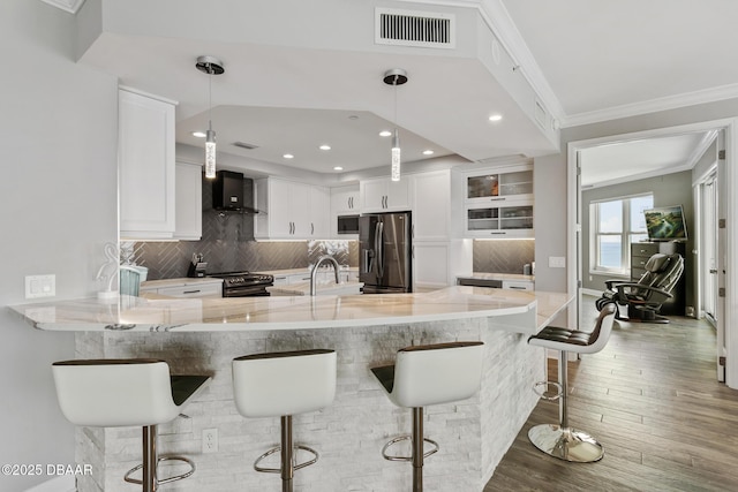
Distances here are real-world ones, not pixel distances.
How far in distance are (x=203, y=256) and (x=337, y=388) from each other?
3744mm

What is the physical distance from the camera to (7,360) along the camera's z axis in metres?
1.76

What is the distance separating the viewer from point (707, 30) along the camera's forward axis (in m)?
2.31

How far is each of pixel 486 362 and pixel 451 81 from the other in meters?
1.63

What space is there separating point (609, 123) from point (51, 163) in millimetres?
4476

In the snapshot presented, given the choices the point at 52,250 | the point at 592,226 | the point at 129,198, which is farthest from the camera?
the point at 592,226

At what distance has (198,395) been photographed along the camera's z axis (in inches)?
67.4

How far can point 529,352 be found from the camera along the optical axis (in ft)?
9.23

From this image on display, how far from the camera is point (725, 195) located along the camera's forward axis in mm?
3240

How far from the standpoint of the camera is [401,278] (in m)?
5.15

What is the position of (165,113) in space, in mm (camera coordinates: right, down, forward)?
(-1346, -877, 2418)

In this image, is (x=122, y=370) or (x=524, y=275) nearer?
(x=122, y=370)

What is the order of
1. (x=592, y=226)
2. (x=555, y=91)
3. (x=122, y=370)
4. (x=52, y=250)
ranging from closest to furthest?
1. (x=122, y=370)
2. (x=52, y=250)
3. (x=555, y=91)
4. (x=592, y=226)

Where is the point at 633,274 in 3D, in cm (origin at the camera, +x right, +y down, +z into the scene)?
(509, 55, 704)

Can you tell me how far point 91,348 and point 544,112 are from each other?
3.71 metres

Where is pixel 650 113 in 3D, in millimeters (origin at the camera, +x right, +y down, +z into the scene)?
(2651, -1247, 3438)

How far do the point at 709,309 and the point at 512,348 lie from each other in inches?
222

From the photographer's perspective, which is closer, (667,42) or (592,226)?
(667,42)

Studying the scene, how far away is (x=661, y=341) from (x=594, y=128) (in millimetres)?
3045

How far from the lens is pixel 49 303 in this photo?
6.10 ft

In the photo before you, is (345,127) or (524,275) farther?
(524,275)

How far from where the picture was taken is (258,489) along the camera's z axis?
1811 mm

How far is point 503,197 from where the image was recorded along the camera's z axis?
4.55 m
